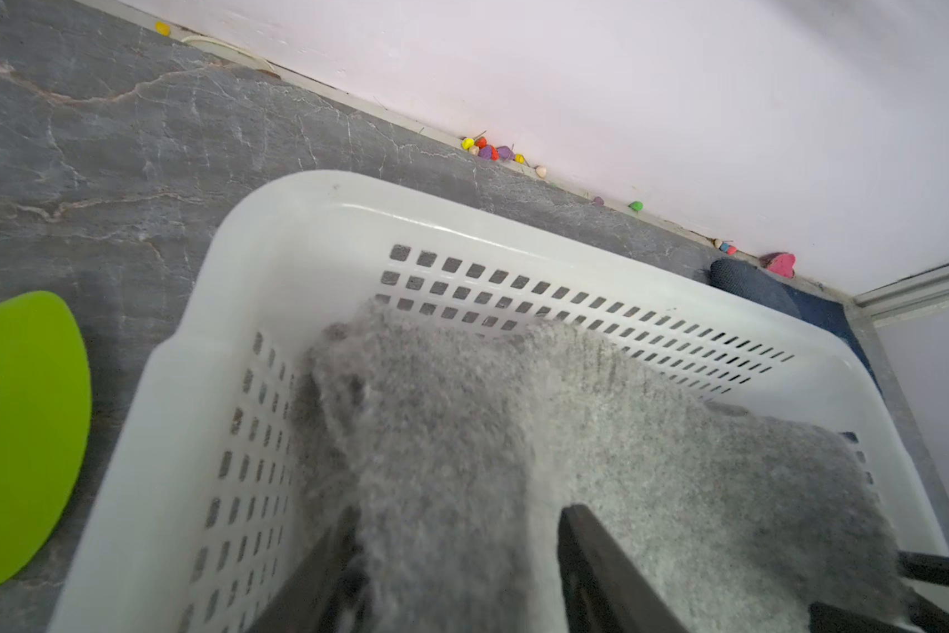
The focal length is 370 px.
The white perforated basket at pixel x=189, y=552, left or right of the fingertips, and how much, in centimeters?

Left: 5.8 centimeters.

